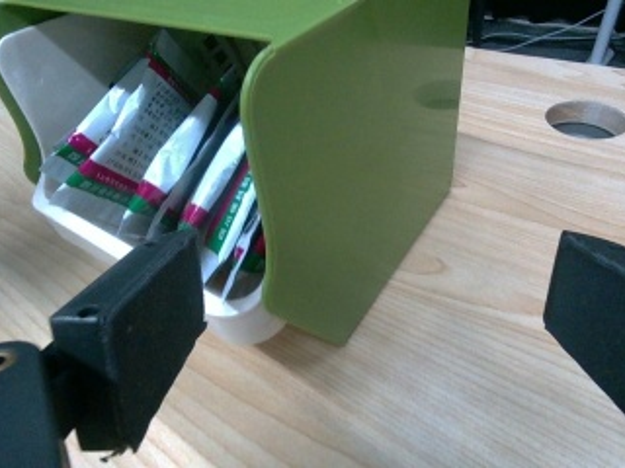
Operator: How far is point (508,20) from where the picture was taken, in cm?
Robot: 184.3
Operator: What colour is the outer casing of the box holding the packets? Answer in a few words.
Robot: Green
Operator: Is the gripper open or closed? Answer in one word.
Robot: Open
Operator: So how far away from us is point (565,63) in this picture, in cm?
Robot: 32.8
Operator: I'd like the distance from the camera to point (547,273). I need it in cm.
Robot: 19.0
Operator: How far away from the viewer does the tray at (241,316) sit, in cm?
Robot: 12.5
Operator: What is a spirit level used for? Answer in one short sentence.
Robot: It is used to check whether a surface is level or upright.
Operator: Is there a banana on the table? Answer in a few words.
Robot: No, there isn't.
